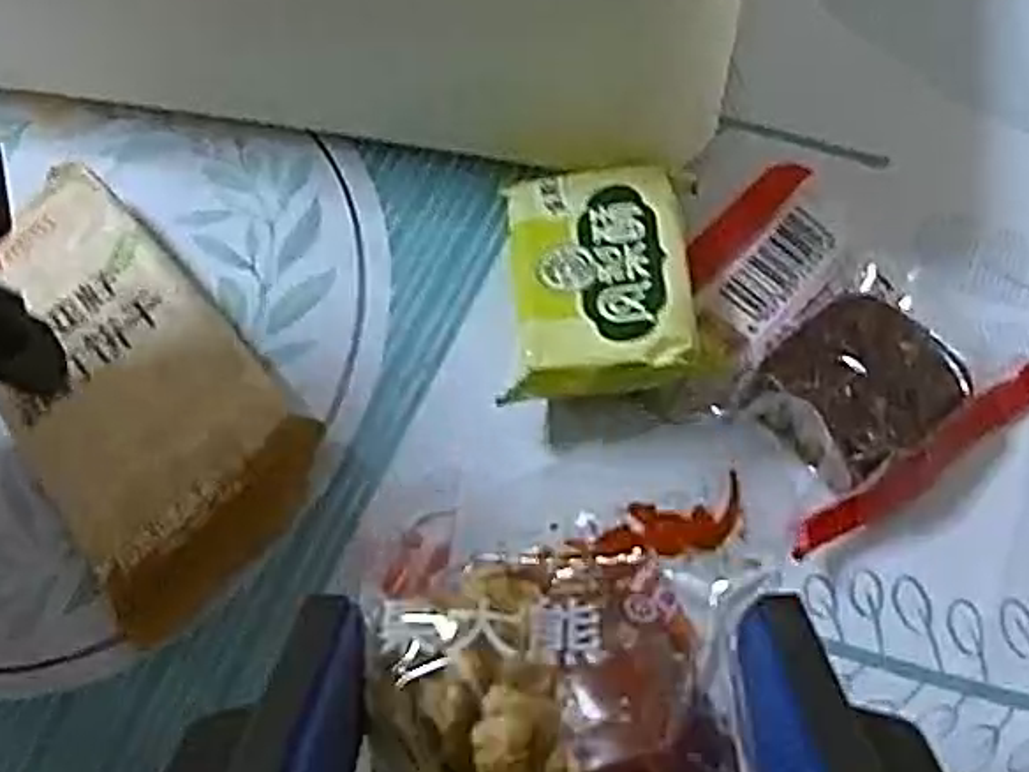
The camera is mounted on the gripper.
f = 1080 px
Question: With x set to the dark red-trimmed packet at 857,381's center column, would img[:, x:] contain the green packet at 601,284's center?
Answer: No.

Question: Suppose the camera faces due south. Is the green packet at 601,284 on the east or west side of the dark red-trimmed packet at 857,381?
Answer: East.

